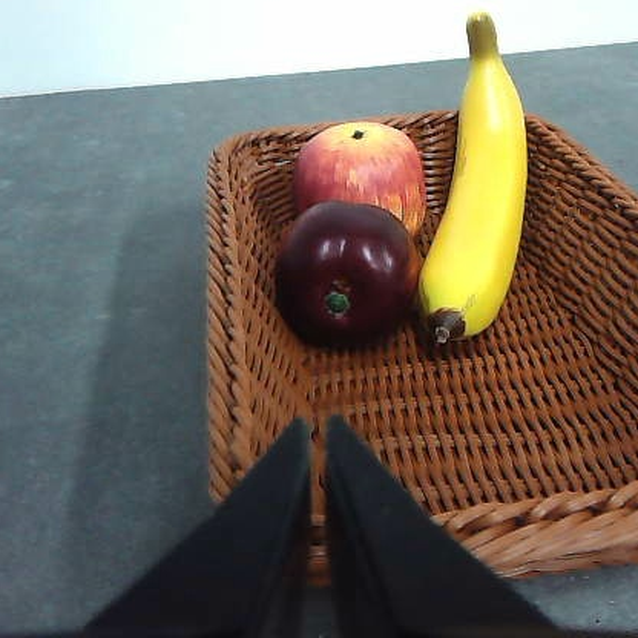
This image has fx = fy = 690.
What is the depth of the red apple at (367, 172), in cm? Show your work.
Real size ≈ 6.6 cm
Edges: (298, 158), (424, 184)
Size in pixels = √((424 - 298)² + (184 - 158)²) = 129 px
Distance from the camera = focal length · real size / size in pixels = 690 · 6.6 / 129 = 35.3 cm
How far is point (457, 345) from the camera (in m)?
0.315
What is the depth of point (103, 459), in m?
0.281
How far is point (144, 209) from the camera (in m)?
0.465
